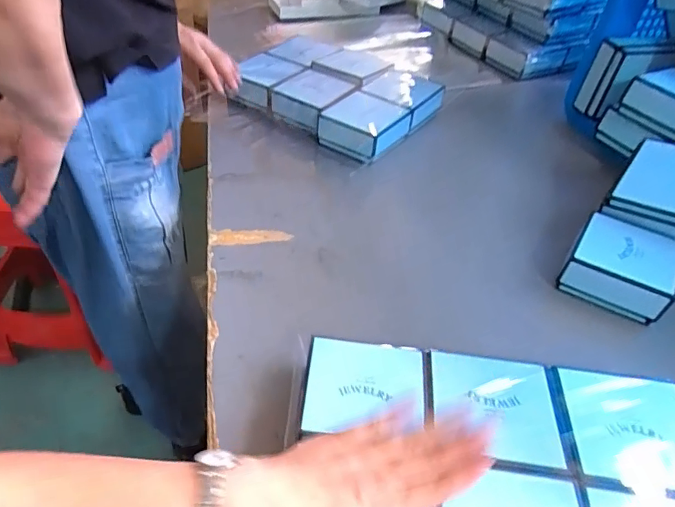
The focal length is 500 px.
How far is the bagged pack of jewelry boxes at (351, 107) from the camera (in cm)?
81.3
